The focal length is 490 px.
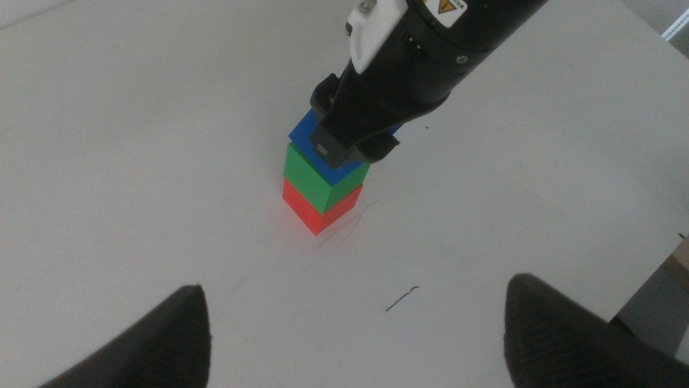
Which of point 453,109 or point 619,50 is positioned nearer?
point 453,109

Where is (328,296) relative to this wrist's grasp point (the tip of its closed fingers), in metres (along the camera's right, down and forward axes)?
(-0.018, 0.061, 0.317)

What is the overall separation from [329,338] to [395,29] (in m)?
0.28

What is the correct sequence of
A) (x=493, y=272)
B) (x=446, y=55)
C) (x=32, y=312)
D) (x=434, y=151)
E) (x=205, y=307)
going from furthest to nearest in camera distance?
(x=434, y=151), (x=493, y=272), (x=32, y=312), (x=446, y=55), (x=205, y=307)

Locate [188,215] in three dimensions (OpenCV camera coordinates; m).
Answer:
(-0.145, 0.019, 0.456)

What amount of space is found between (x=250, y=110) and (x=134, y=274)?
0.21 m

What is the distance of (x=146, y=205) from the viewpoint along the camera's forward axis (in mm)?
455

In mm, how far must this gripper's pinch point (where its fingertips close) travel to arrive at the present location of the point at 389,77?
160

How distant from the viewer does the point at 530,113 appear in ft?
1.88

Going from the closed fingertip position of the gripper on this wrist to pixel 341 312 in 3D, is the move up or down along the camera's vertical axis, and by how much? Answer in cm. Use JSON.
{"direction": "down", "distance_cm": 7.3}

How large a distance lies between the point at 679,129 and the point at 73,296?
67.4cm

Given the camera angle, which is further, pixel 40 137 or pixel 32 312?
pixel 40 137

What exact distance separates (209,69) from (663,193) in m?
0.52

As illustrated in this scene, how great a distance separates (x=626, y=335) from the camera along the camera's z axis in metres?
0.09

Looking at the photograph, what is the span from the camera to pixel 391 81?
251 millimetres

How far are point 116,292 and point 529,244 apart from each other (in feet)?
1.27

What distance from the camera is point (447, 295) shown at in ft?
1.49

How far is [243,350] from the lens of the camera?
1.328 feet

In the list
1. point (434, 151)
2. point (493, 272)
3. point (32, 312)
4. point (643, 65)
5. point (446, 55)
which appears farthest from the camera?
point (643, 65)

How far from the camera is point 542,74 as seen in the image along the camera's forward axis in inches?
23.82

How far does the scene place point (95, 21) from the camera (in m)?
0.55

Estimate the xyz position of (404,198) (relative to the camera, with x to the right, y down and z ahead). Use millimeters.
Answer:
(62, 5, 499)

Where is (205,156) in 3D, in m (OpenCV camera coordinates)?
(-0.140, -0.038, 0.492)

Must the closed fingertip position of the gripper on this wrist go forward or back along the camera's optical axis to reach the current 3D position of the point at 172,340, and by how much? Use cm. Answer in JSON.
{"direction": "back", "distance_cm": 2.2}

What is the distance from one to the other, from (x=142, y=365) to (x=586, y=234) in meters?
0.51

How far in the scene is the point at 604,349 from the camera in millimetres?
82

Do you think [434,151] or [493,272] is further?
[434,151]
